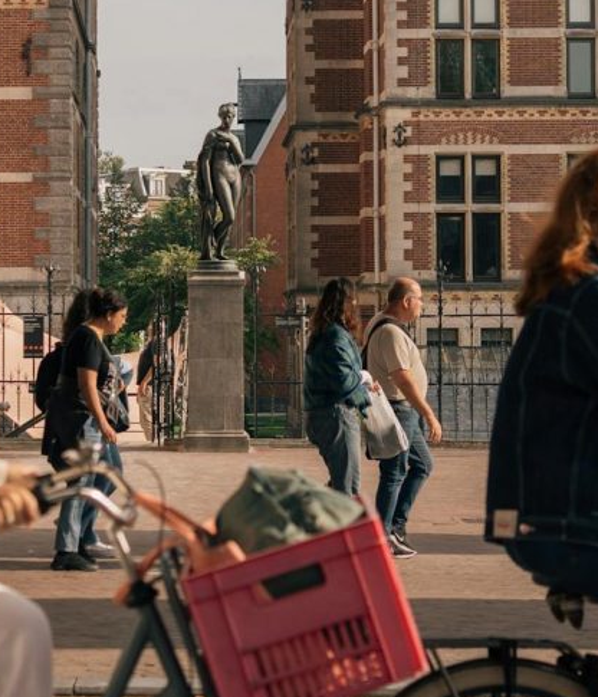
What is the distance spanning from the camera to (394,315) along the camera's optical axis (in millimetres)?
11373

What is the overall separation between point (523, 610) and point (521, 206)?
26957 millimetres

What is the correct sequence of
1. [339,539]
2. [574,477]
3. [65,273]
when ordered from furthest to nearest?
[65,273] > [574,477] > [339,539]

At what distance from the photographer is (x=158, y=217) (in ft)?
230

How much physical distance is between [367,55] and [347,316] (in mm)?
28775

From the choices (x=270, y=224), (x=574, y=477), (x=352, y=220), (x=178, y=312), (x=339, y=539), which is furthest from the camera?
(x=270, y=224)

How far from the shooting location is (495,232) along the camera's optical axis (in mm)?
36298

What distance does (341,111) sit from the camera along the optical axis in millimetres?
42338

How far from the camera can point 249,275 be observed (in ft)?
179

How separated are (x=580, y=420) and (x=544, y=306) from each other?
0.76ft

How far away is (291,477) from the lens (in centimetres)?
331

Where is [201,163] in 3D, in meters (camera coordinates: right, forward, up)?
(-1.06, 21.37, 2.02)

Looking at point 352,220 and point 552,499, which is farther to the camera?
point 352,220

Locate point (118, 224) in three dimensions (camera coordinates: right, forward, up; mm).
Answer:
(-7053, 76594, 4824)

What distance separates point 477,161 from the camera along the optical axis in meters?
36.5

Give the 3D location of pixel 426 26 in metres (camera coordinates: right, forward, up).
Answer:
(2.37, 36.26, 5.96)

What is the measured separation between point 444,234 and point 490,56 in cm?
341

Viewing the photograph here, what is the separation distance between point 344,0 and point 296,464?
2517cm

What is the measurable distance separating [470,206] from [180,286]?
76.6 ft

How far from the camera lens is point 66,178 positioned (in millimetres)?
34056

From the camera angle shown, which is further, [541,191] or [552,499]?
[541,191]

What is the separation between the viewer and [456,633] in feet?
28.0

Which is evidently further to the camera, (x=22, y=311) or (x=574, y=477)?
(x=22, y=311)
